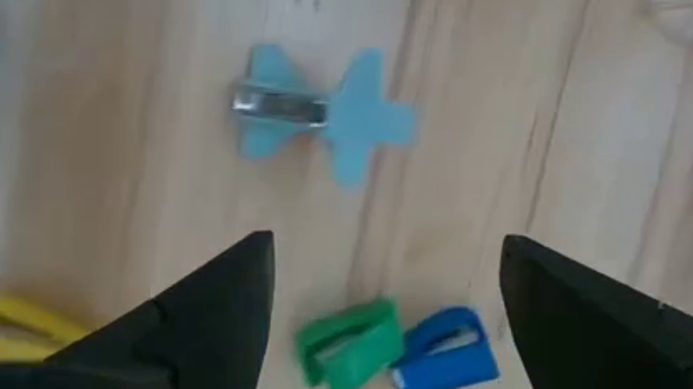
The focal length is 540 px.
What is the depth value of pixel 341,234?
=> 19.0 cm
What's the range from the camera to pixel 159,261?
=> 17.1 cm
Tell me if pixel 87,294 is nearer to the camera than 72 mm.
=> nope
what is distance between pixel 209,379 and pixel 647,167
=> 22.0 cm
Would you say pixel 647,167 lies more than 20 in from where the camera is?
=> nope
